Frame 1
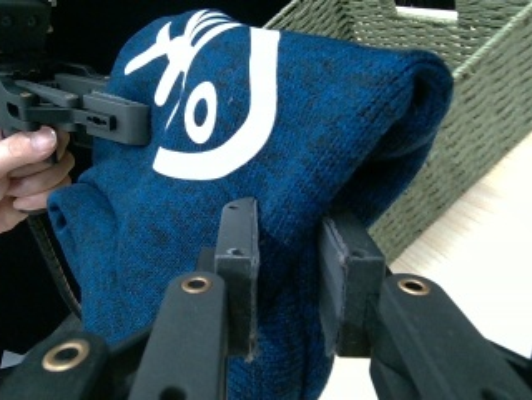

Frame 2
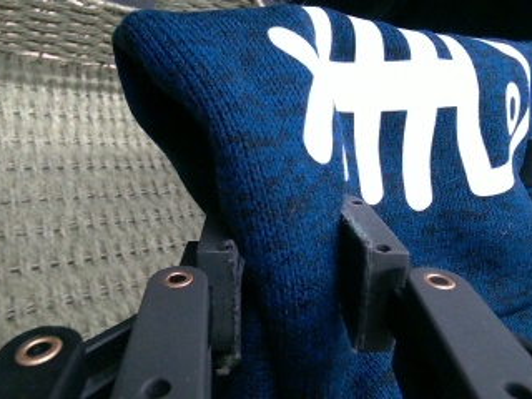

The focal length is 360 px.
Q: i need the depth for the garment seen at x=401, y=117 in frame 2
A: 125mm
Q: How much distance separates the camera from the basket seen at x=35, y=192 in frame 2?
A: 245mm
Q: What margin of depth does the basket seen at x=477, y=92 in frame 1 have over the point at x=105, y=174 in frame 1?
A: 59mm
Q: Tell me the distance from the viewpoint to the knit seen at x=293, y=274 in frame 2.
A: 78mm
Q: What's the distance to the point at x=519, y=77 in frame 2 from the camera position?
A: 165mm
